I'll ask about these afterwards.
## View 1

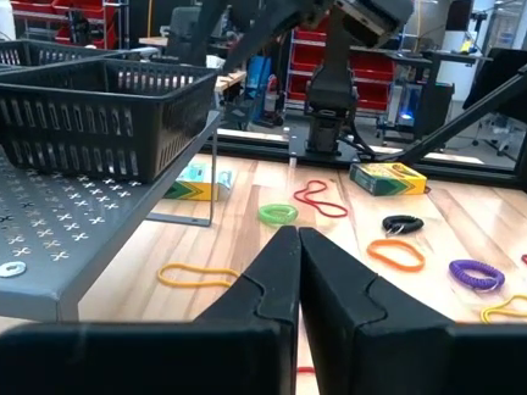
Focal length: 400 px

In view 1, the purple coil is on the right.
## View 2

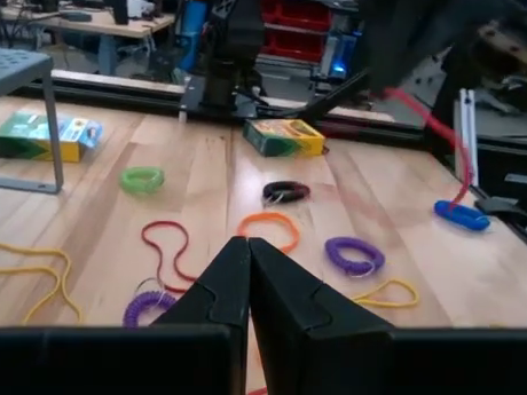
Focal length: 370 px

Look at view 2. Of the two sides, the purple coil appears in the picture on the left.
